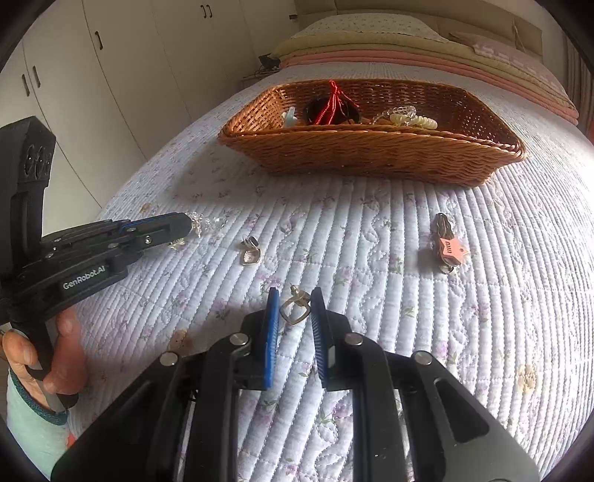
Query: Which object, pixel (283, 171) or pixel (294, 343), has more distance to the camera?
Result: Of pixel (283, 171) and pixel (294, 343), the camera is farther from pixel (283, 171).
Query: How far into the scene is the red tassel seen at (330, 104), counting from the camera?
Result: From the viewpoint of this photo, the red tassel seen at (330, 104) is 20.5 cm away.
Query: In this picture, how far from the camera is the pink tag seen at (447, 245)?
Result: The pink tag seen at (447, 245) appears at a camera distance of 13.0 cm.
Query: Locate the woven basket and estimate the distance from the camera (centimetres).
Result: (371, 159), 18.0 cm
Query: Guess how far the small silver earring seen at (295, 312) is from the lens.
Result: The depth of the small silver earring seen at (295, 312) is 13.8 cm.
